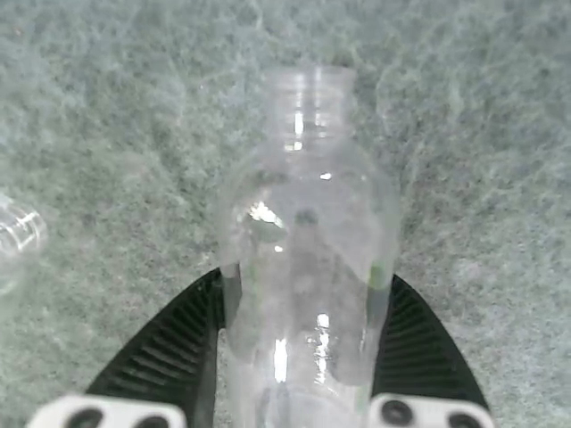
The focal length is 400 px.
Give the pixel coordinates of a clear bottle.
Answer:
(304, 206)

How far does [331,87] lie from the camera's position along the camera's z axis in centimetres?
10.6

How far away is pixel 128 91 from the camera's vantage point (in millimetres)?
111

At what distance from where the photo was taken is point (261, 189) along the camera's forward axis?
113mm

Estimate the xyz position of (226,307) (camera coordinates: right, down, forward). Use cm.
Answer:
(-1.8, 3.1, 12.9)

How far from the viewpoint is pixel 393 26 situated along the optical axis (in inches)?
4.05

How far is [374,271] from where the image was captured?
0.125 m

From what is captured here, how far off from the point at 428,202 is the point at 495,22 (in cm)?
5.0

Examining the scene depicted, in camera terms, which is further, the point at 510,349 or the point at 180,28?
the point at 510,349

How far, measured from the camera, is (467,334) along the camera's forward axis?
0.473ft

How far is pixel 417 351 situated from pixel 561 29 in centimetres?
8.8

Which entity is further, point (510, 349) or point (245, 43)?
point (510, 349)

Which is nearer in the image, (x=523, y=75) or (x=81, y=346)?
(x=523, y=75)

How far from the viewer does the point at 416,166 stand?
11.8 centimetres

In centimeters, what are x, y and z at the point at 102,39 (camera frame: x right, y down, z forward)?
(-4.7, -4.5, 10.6)

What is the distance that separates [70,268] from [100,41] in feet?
0.243

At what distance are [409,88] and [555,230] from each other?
0.066 meters

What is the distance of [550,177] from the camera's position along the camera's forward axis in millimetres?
119
